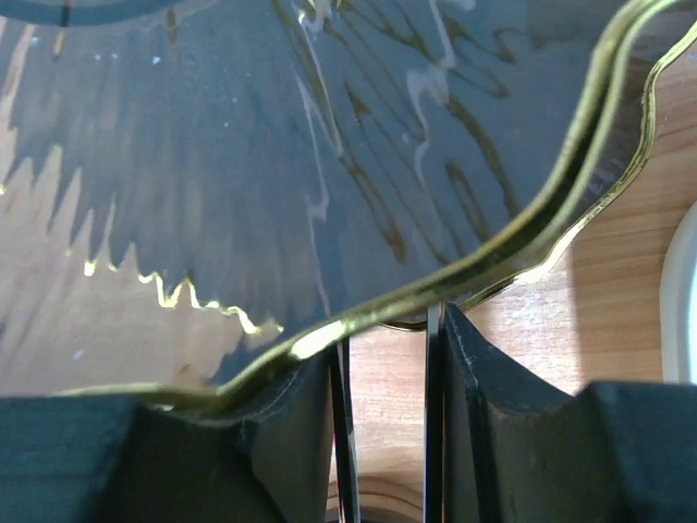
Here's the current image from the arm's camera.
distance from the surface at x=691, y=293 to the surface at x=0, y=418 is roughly 11.5 cm
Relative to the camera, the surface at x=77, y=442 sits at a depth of 3.4 cm.
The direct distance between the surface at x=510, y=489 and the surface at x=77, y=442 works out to 4.8 cm.
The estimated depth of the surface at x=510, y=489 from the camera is 5.7 cm.
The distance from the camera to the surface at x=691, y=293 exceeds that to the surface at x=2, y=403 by 5.7 cm.
